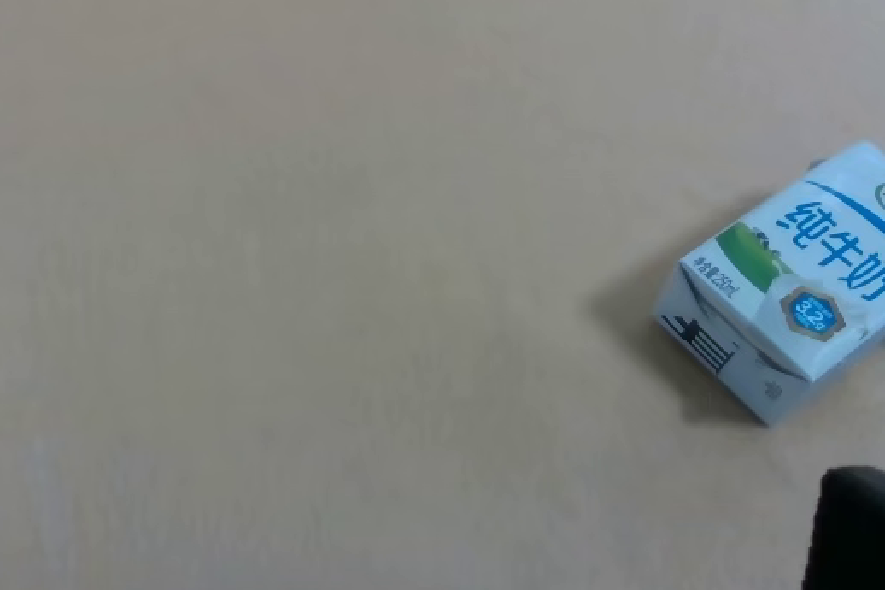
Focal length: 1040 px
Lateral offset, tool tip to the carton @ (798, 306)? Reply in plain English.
The side-to-side move that centers the gripper on the carton is 6.3 inches to the right.
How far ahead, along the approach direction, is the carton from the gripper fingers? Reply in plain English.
Along where the gripper points, the separation between its tips and the carton is 9.6 inches.
